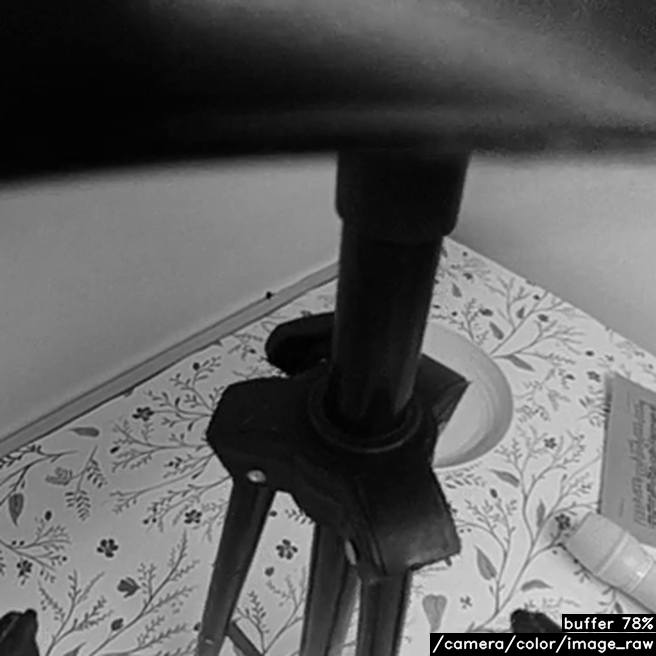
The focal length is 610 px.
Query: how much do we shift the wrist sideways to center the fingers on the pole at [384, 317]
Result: right 20 millimetres
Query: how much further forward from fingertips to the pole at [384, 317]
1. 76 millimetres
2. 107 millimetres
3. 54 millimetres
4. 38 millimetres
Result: 4.
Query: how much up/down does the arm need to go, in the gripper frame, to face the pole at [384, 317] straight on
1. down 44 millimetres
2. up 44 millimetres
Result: 2.
